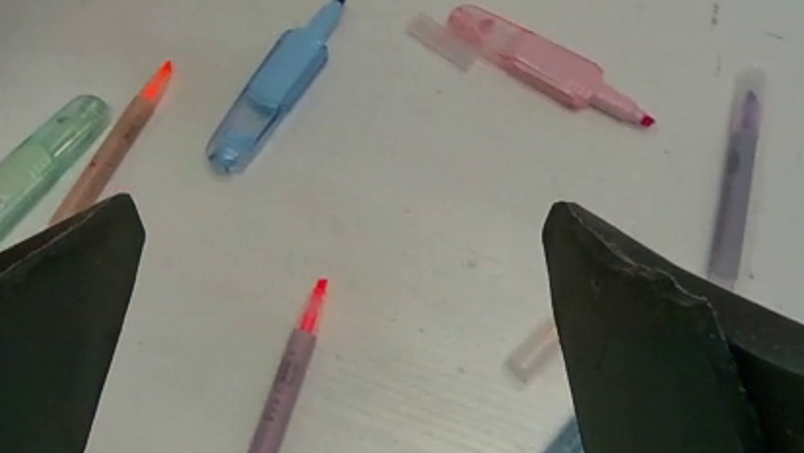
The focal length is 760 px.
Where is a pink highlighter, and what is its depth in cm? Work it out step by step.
Position in the image: (536, 65)
Edge pixels: (527, 87), (548, 39)
Size in the image = √((548 − 527)² + (87 − 39)²) = 52 px
Real size ≈ 2.7 cm
Depth = focal length × real size ÷ size in the image = 760 × 2.7 ÷ 52 = 39.5 cm
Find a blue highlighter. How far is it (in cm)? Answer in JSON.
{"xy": [270, 96], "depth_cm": 37.8}
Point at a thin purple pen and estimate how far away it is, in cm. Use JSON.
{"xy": [737, 179], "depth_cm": 36.2}
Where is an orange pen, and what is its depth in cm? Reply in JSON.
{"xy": [113, 144], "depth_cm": 37.3}
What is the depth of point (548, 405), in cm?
31.6
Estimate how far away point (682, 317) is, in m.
0.089
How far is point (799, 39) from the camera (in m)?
0.402
